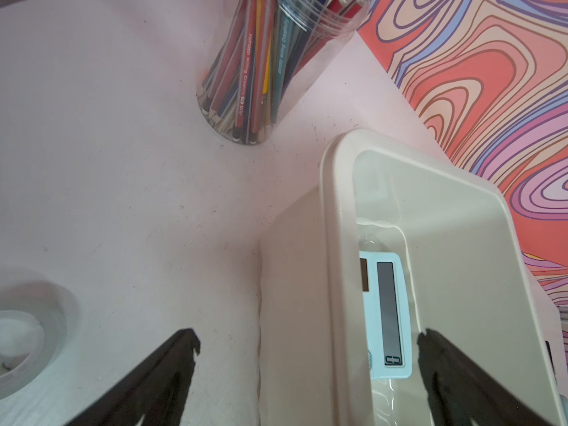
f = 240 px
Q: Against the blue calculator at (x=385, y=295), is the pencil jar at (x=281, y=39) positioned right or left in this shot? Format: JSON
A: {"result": "left"}
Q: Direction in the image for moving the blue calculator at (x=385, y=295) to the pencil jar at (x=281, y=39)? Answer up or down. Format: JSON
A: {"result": "up"}
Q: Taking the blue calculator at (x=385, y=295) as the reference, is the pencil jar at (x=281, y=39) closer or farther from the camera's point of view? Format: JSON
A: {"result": "closer"}
